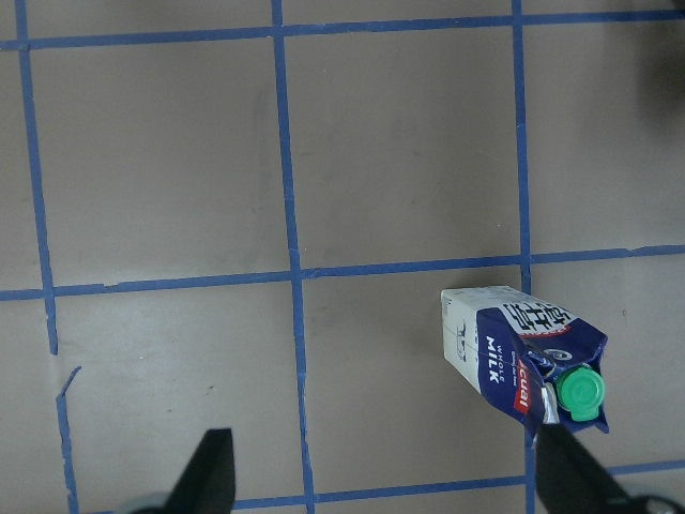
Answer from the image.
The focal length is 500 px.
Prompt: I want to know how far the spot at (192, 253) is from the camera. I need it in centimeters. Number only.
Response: 49.9

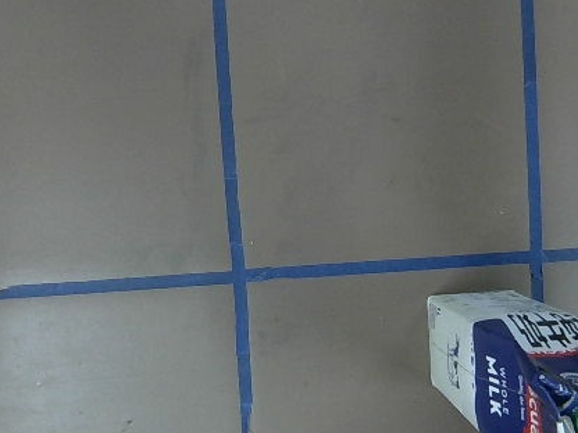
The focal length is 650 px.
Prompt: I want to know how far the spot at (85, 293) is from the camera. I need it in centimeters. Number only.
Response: 50.3

